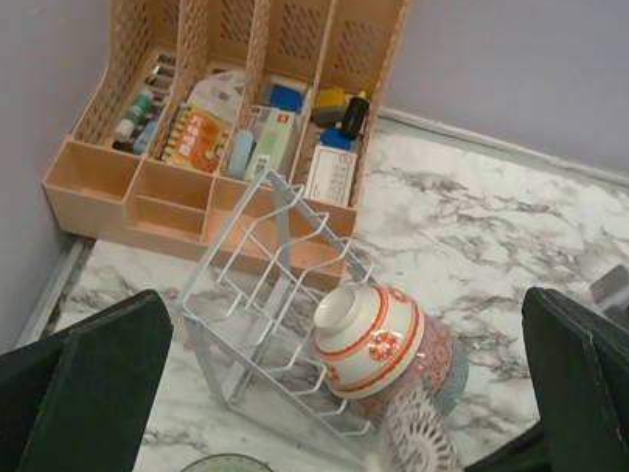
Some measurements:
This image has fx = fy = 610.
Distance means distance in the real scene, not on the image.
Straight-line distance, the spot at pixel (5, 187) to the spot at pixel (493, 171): 61.2 centimetres.
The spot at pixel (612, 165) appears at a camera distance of 88.2 centimetres.
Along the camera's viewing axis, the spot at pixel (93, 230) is 70.5 centimetres out.
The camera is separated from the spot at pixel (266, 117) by 79.6 centimetres.
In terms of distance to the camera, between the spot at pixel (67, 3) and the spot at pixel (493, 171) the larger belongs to the spot at pixel (493, 171).
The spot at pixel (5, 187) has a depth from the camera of 58.1 centimetres.
